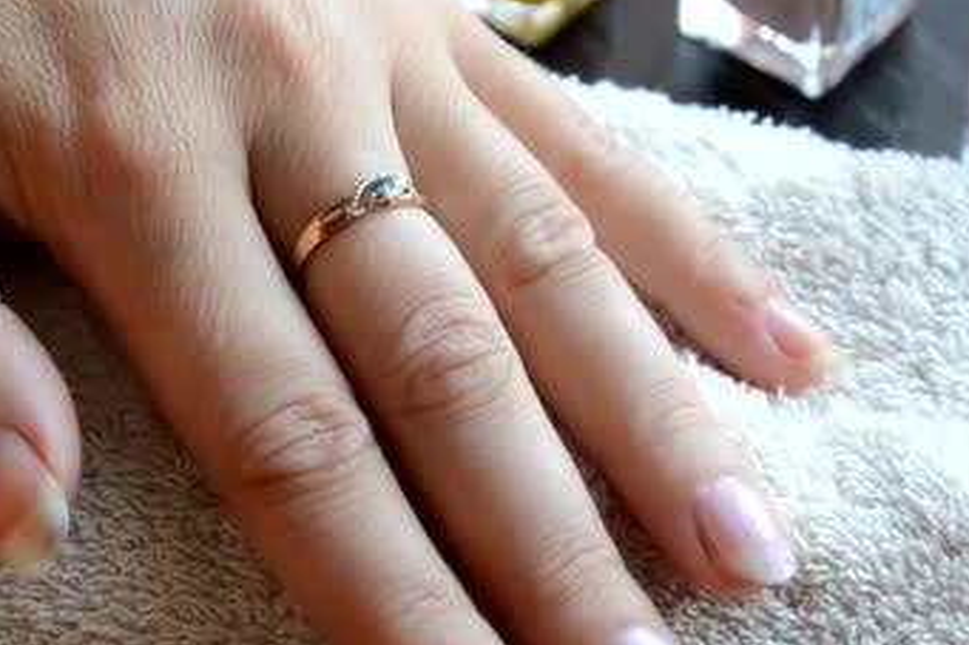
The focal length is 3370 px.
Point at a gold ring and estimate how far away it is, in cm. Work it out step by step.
Pixel: (353, 211)
Edge pixels: (294, 248), (407, 180)
Size in pixels = √((407 − 294)² + (248 − 180)²) = 132 px
Actual size ≈ 1.8 cm
Distance from the camera = focal length × actual size / size in pixels = 3370 × 1.8 / 132 = 46.0 cm
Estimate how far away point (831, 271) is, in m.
0.467
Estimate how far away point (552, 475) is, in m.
0.438
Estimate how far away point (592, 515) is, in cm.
43.7
